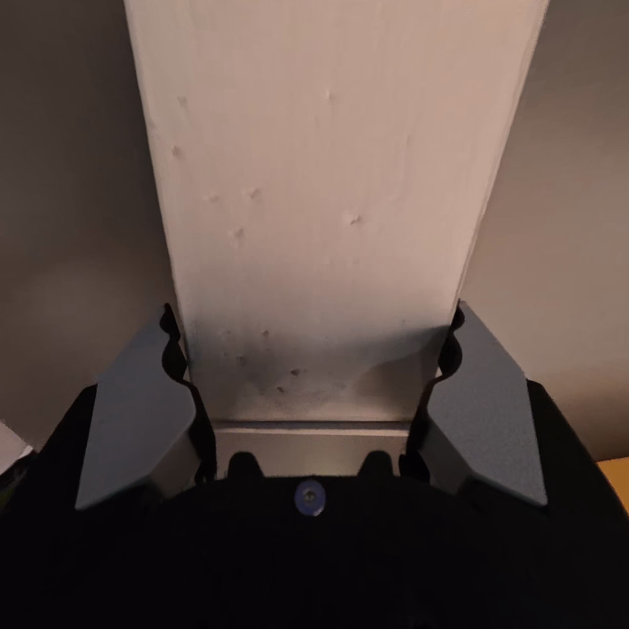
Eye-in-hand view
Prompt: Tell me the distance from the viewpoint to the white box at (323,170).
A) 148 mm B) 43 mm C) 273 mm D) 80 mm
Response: D

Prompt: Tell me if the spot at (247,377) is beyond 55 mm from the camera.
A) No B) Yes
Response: B

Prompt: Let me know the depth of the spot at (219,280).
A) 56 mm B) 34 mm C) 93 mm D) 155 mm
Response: C

